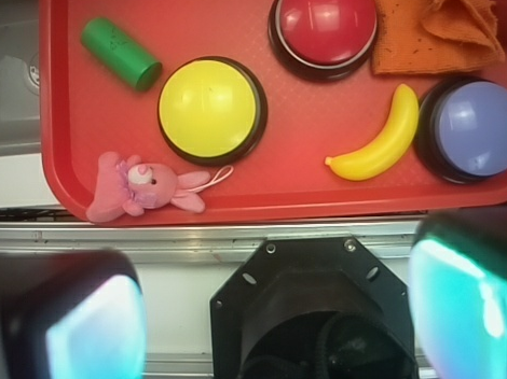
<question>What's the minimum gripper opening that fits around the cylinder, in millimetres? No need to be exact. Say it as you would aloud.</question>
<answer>Thirty millimetres.</answer>
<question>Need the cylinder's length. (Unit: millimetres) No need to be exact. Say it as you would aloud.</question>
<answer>Sixty-five millimetres.</answer>
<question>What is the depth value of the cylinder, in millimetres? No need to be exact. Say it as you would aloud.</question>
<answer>Two hundred fifty-nine millimetres.</answer>
